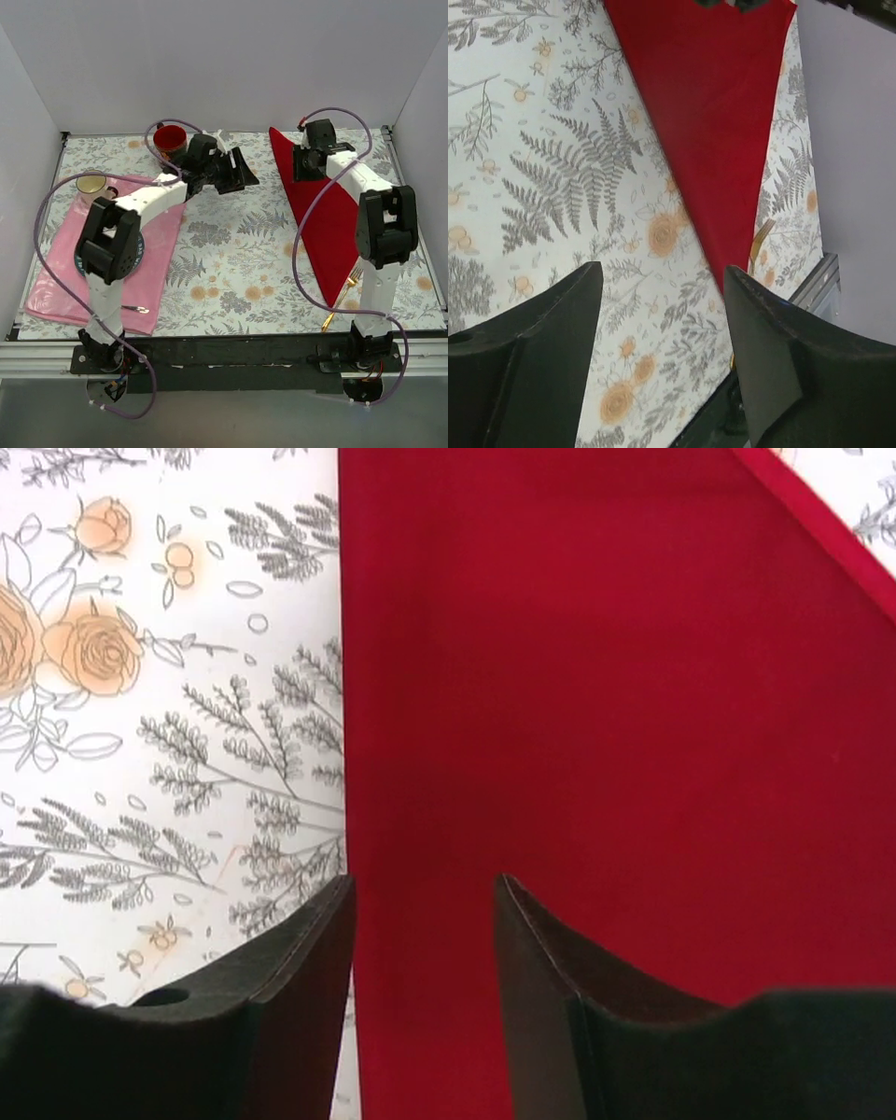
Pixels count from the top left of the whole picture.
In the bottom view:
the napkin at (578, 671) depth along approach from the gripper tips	68 millimeters
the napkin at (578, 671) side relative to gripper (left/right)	right
